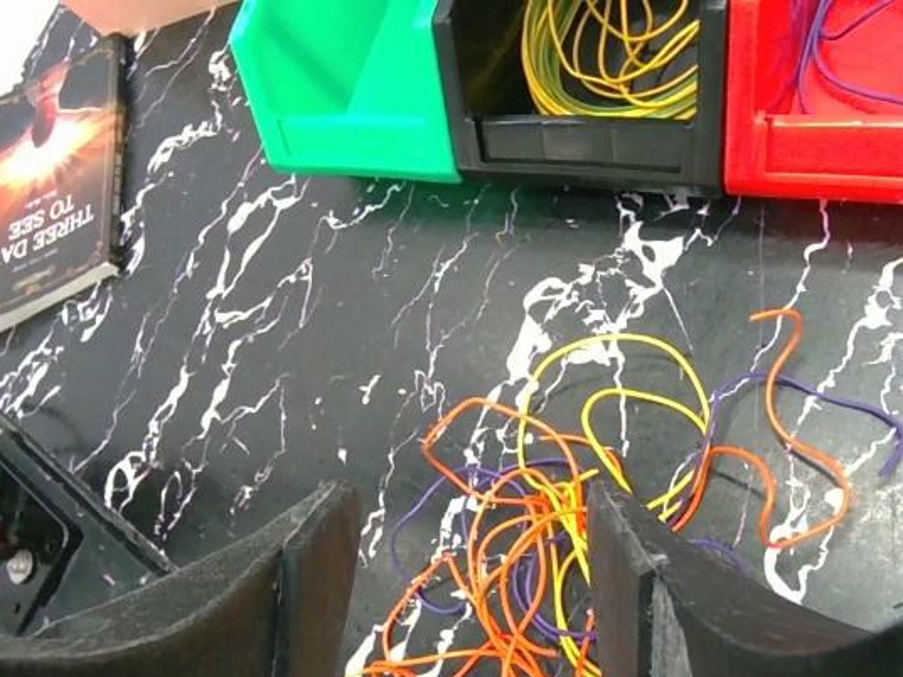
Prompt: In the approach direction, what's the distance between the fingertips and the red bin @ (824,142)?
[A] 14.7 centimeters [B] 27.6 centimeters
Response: A

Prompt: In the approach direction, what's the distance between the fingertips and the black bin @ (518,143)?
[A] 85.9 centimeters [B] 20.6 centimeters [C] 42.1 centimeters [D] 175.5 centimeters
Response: B

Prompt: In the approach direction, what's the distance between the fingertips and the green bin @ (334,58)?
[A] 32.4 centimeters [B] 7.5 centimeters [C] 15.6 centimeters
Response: A

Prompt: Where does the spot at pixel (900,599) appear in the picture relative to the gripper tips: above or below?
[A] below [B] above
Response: A

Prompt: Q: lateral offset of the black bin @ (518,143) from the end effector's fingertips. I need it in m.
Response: 0.015 meters right.

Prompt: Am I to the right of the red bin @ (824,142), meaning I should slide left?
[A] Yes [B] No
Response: B

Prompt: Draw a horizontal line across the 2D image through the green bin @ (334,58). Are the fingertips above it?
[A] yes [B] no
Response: B

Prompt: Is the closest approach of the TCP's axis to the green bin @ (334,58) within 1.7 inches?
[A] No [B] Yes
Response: A

